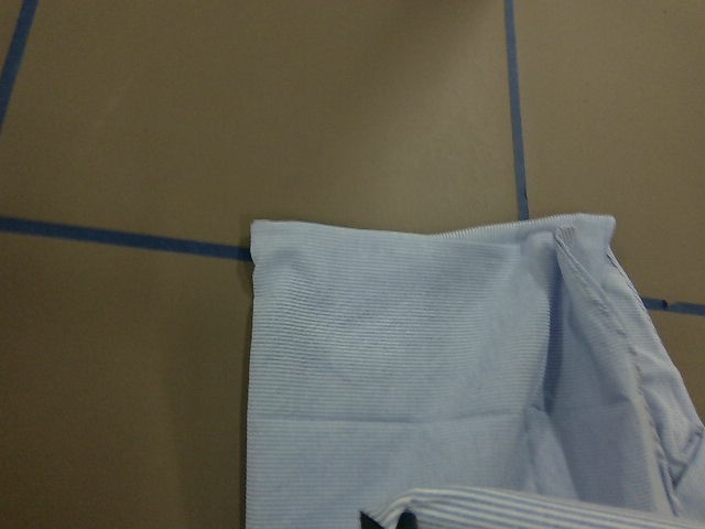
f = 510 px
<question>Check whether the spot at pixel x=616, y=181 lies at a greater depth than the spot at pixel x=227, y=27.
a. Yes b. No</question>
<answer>a. Yes</answer>
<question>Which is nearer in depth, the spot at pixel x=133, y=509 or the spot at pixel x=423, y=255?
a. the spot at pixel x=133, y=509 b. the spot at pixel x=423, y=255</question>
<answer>a. the spot at pixel x=133, y=509</answer>
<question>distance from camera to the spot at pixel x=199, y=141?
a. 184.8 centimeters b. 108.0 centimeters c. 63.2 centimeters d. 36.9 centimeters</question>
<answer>d. 36.9 centimeters</answer>
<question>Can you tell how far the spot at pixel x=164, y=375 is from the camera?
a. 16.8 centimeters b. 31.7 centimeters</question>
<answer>b. 31.7 centimeters</answer>
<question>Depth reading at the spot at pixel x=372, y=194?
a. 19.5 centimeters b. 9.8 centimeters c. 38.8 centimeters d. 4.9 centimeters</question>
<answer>c. 38.8 centimeters</answer>
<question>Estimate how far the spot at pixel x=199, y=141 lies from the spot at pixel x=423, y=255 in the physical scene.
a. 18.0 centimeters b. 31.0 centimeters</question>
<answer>a. 18.0 centimeters</answer>
